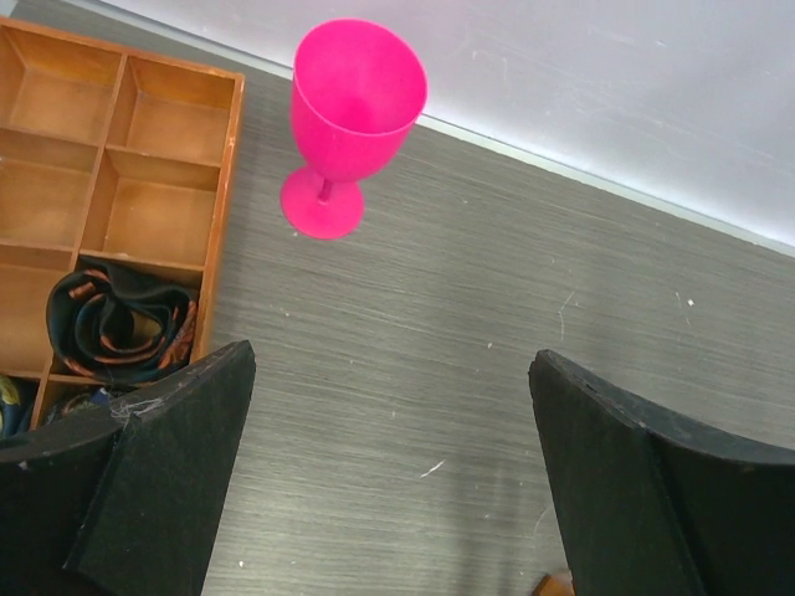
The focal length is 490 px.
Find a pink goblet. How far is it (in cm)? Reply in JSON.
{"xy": [360, 83], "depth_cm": 34.4}
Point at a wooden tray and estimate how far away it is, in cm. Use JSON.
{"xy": [119, 135], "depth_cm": 38.1}
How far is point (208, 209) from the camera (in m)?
0.402
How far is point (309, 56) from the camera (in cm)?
30.0
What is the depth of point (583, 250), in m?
0.515
